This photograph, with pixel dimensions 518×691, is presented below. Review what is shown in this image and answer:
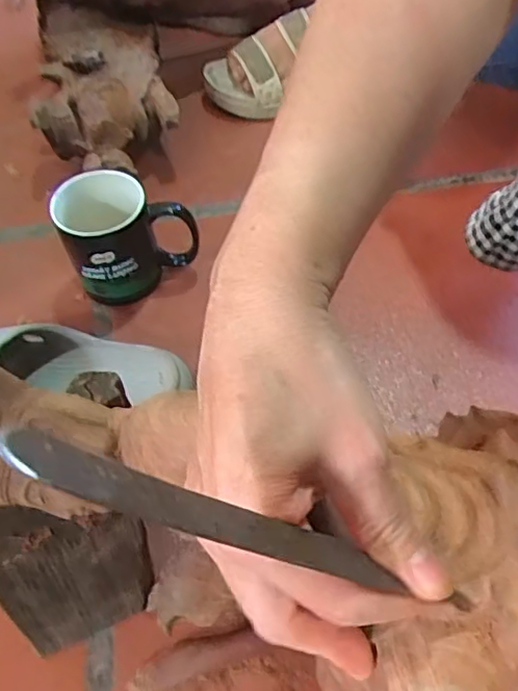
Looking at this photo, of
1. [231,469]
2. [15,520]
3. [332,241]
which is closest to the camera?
[231,469]

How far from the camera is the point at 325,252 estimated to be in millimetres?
218

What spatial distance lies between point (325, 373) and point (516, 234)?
0.21 metres

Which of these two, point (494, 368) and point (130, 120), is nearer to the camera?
point (494, 368)

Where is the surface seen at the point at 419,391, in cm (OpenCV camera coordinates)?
(13.8, 4.0, 53.2)

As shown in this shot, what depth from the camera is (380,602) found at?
19.7 cm

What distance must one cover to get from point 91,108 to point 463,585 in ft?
1.88

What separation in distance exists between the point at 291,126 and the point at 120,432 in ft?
0.56

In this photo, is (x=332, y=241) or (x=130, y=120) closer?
(x=332, y=241)

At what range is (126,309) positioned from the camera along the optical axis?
1.929ft

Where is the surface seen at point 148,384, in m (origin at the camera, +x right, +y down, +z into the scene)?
(-0.092, 0.032, 0.517)

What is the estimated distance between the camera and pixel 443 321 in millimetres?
576

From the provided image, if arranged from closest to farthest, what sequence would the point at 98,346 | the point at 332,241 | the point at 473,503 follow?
1. the point at 332,241
2. the point at 473,503
3. the point at 98,346

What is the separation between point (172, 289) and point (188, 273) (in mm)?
24

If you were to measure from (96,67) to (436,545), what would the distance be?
580mm

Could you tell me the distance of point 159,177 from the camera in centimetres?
67.9

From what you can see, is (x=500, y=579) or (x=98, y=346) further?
(x=98, y=346)

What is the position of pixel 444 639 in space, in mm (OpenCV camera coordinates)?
(68, 108, 226)

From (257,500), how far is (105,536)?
192 mm

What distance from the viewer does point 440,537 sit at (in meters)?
0.25

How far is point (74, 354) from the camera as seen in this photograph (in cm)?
53.5

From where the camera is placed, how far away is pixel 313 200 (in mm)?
214

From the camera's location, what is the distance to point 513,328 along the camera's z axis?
1.862 ft
